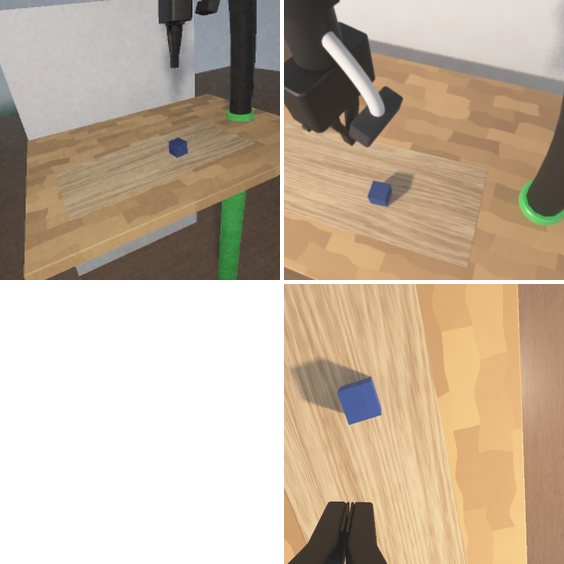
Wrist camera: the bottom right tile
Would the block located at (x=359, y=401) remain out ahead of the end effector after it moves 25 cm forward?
Nope

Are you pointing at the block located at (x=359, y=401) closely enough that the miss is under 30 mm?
Yep

